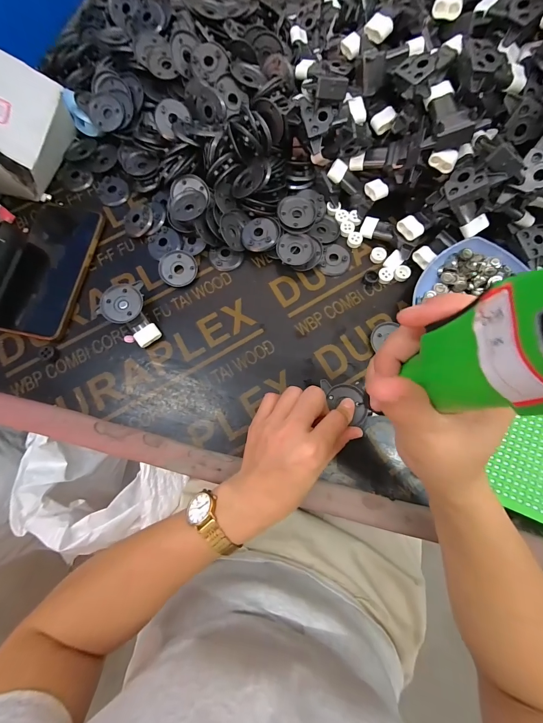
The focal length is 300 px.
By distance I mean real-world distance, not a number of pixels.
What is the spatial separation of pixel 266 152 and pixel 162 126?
12.5cm

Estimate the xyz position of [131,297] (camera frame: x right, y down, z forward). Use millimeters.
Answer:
(-148, -68, 318)

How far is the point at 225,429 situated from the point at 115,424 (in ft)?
0.377

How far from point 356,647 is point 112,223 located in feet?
1.900

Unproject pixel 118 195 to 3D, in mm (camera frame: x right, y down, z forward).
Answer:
(-192, -208, 378)

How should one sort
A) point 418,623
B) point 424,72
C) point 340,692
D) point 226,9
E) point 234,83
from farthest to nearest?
1. point 418,623
2. point 226,9
3. point 234,83
4. point 424,72
5. point 340,692

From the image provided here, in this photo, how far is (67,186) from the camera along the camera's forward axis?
382mm

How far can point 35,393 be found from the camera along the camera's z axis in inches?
12.66

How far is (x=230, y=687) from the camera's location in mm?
205

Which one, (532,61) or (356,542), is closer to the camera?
(532,61)

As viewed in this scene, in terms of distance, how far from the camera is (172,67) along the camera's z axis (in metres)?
0.357

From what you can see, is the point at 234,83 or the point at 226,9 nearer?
the point at 234,83

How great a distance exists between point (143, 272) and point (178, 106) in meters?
0.195

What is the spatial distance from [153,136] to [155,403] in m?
0.328

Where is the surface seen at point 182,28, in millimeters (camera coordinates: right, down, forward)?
(-102, -381, 345)

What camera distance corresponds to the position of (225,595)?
1.200ft

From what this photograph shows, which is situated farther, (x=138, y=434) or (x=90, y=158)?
(x=90, y=158)

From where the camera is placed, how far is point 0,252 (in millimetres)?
325

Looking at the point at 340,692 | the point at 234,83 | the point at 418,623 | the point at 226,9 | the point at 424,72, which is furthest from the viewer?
the point at 418,623

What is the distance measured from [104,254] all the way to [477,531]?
1.449 feet

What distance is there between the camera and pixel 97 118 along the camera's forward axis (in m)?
0.367

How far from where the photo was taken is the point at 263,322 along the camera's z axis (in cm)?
34.4

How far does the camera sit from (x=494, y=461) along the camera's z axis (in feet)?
0.974
